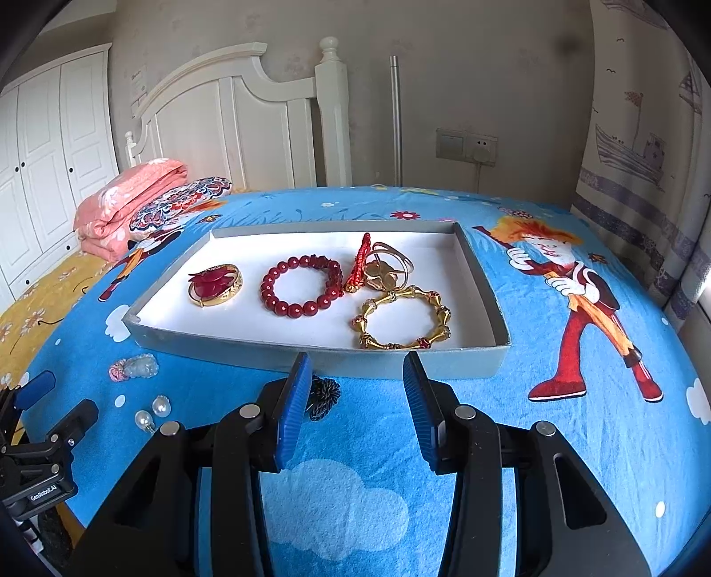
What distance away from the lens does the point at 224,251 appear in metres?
0.295

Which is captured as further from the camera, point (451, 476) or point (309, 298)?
point (309, 298)

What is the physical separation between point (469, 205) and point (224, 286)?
0.376m

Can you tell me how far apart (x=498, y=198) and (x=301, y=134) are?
2.092 feet

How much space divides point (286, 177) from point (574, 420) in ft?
3.208

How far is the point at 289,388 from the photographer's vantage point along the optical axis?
0.294 feet

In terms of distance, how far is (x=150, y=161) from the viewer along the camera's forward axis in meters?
0.861

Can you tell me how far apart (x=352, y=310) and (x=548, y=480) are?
18.2 cm

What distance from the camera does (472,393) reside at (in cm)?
15.1

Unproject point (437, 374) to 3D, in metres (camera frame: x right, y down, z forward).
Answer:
(0.048, 0.049, 0.155)

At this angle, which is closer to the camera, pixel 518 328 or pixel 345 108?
pixel 518 328

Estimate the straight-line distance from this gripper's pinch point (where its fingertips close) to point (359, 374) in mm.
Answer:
35

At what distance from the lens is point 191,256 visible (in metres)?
0.269

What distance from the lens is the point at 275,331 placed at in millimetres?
202

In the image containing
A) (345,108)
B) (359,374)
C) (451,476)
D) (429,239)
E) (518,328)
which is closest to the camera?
(451,476)

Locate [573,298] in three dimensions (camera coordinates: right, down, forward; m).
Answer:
(0.215, 0.004, 0.211)

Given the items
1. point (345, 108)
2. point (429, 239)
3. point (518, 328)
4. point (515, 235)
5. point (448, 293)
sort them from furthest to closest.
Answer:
point (345, 108), point (515, 235), point (429, 239), point (448, 293), point (518, 328)

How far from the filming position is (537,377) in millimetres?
151

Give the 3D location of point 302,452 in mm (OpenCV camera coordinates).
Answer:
(-30, 86, 128)

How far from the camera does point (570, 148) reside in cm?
50.7

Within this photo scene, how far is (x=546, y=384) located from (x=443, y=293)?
4.49 inches

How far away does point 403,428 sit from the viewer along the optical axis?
0.137 m

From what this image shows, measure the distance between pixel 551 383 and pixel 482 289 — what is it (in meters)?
0.088

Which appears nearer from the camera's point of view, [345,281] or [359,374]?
[359,374]

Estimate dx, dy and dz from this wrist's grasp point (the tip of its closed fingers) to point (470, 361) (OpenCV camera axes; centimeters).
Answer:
(6.4, 0.3, 1.5)

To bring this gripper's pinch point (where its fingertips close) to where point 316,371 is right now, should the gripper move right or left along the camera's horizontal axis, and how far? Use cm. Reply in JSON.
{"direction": "left", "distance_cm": 2.7}

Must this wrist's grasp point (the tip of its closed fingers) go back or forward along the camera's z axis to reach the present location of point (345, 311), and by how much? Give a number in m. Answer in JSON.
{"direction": "forward", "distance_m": 0.085}
